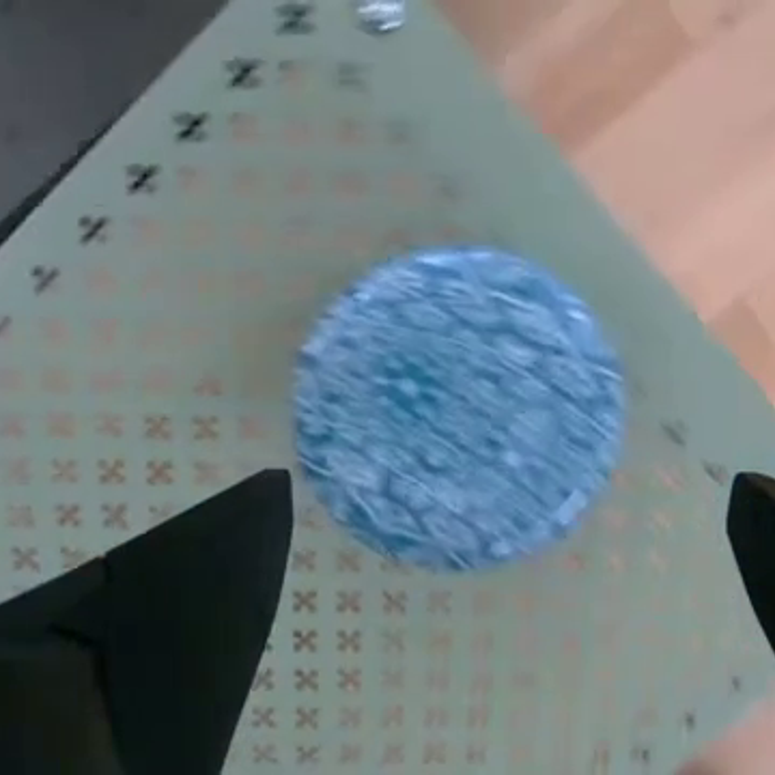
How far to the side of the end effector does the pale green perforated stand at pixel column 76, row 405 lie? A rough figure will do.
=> 4 in left
